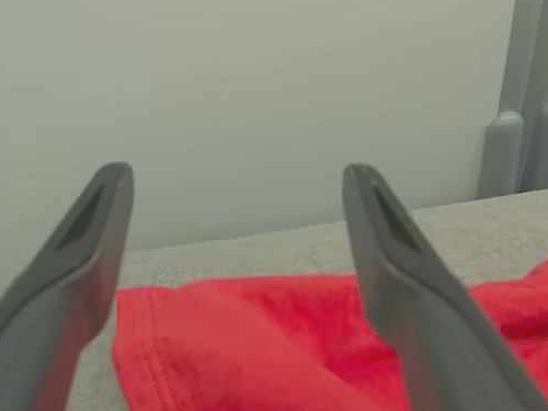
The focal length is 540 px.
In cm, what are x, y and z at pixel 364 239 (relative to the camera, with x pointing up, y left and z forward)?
(-0.6, -1.5, 9.3)

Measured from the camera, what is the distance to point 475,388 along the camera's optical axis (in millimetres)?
70

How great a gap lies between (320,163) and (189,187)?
144 mm

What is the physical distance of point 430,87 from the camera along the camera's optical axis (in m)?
0.548

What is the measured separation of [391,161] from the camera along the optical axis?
59.6cm

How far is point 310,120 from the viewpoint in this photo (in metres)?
0.546

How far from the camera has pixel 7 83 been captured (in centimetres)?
46.6

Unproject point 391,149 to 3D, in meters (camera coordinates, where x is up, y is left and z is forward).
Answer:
(0.062, -0.126, 0.587)

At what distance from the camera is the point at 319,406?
0.631ft

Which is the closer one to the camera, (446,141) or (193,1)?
(193,1)

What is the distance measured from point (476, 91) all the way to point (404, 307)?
1.744 feet

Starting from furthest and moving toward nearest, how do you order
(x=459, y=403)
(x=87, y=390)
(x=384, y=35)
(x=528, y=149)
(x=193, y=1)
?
(x=528, y=149) > (x=384, y=35) > (x=193, y=1) > (x=87, y=390) > (x=459, y=403)

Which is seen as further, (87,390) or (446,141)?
(446,141)

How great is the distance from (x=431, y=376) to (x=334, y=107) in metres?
0.485

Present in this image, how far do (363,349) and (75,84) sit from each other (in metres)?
0.370

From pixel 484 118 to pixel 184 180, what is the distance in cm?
32.6

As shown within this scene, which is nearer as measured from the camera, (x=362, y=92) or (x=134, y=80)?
(x=134, y=80)

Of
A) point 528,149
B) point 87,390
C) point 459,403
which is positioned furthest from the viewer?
point 528,149

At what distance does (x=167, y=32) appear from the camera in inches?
18.27

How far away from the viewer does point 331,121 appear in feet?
1.809

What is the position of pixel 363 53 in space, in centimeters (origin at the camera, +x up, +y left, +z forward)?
(14.7, -8.5, 51.1)

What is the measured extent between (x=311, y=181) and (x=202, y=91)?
0.164 meters

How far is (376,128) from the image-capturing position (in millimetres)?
566
